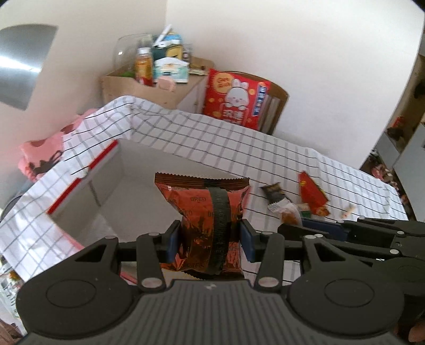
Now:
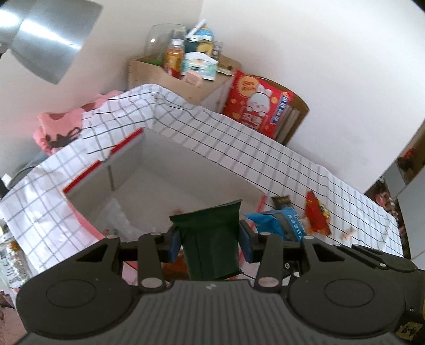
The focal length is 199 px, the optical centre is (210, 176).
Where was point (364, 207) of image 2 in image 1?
[360, 182]
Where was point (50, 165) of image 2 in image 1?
[36, 191]
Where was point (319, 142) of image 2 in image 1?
[305, 126]
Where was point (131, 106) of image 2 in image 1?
[107, 121]
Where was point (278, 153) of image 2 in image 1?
[262, 142]
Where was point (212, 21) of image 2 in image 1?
[178, 25]
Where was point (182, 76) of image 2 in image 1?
[155, 83]
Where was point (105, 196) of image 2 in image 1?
[92, 213]
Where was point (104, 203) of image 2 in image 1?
[92, 220]
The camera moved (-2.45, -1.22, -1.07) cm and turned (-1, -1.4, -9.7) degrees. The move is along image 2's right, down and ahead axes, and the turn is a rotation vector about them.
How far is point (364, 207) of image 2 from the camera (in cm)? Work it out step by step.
Match in image 1: (360, 182)
Lens distortion: too large to triangulate
Depth by eye ≈ 56.3 cm
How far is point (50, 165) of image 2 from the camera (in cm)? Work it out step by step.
Match in image 1: (36, 191)
Lens distortion: too large to triangulate
Depth by eye ≈ 33.8 cm
